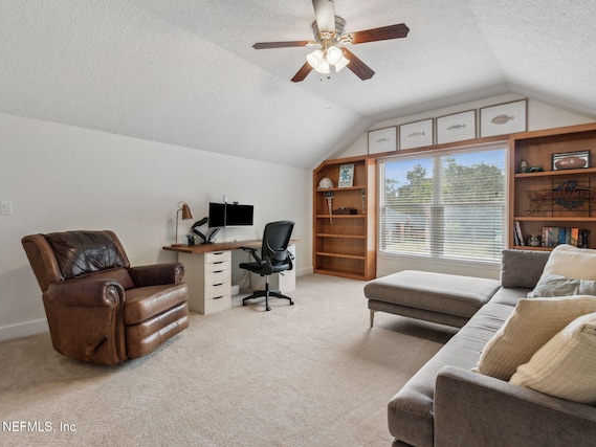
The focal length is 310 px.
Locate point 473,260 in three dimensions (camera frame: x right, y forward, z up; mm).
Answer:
(2455, 4347, -512)

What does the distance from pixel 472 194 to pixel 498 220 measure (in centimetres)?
48

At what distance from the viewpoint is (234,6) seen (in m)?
2.31

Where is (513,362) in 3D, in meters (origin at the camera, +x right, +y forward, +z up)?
(0.71, 1.03, -0.46)

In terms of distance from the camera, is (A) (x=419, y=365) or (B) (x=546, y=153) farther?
(B) (x=546, y=153)

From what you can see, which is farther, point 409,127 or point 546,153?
point 409,127

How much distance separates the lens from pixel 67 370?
7.21 feet

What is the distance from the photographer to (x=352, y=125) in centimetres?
505

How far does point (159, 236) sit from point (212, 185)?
1.01 m

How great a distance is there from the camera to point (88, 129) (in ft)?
10.4

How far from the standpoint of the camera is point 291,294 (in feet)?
14.2

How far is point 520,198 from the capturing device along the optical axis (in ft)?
13.0

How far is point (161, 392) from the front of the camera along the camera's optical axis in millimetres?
1933

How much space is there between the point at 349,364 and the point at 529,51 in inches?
114

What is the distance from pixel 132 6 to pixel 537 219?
460 centimetres

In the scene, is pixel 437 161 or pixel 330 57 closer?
pixel 330 57

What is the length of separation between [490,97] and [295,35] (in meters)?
2.90

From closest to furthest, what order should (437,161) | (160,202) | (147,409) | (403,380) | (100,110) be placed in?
1. (147,409)
2. (403,380)
3. (100,110)
4. (160,202)
5. (437,161)

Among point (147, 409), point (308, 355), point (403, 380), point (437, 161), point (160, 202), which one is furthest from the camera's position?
point (437, 161)

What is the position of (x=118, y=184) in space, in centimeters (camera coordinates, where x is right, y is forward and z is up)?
(-198, 341, 43)

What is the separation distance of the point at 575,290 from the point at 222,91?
3521 mm

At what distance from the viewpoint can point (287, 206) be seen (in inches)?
217

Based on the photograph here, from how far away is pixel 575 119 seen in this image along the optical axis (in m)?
3.54
